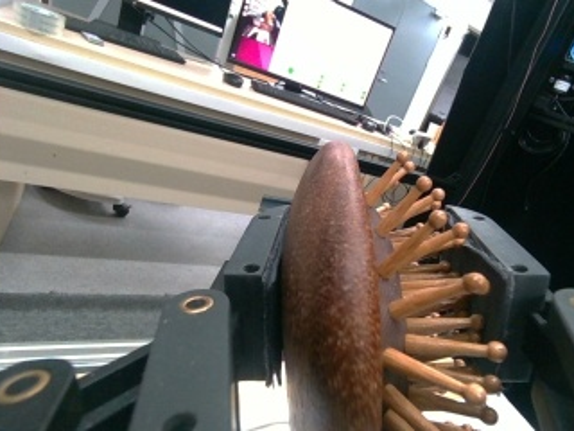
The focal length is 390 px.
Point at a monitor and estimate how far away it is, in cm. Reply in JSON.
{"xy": [313, 43], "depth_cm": 154.8}
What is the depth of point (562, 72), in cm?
122.1
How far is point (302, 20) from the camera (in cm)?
149.8
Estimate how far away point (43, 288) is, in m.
1.207
